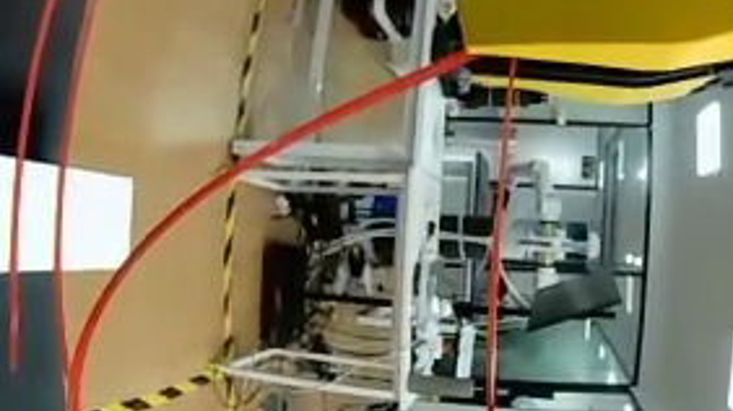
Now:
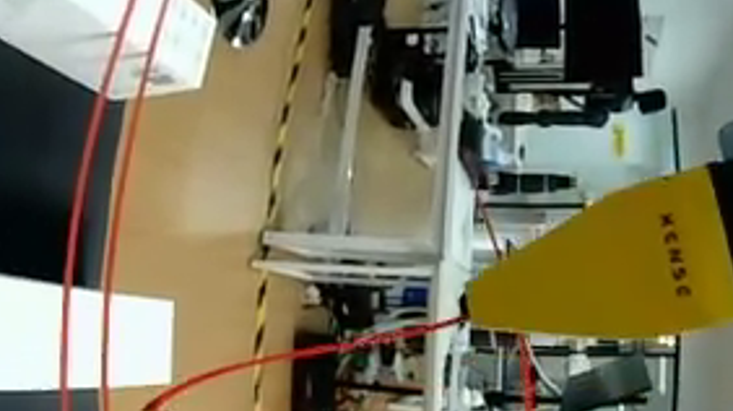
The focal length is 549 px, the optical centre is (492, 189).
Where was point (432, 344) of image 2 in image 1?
[401, 253]
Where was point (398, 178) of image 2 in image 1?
[370, 88]
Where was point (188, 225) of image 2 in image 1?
[155, 133]
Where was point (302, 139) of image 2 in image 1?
[272, 47]
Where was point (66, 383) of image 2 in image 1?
[15, 265]
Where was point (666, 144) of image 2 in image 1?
hidden
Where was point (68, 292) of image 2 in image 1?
[20, 165]
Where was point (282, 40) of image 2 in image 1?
out of view
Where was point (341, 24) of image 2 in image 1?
out of view
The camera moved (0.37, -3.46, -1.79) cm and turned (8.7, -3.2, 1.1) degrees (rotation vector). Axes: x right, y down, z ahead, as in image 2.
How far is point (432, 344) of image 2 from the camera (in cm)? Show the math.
In image 1: (401, 253)
Lens distortion: small
With the camera's turn undone = (401, 253) rotated by (-8.7, 3.2, -1.1) degrees = (432, 340)
Parallax in y = 340 − 344 = -4 px, too small to triangulate
Depth ≈ 169.4 cm
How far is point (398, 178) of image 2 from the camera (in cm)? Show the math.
In image 1: (370, 88)
Lens distortion: small
With the camera's turn undone = (370, 88) rotated by (-8.7, 3.2, -1.1) degrees = (402, 175)
Parallax in x = 402 − 398 = 4 px, too small to triangulate
Depth ≈ 360.7 cm
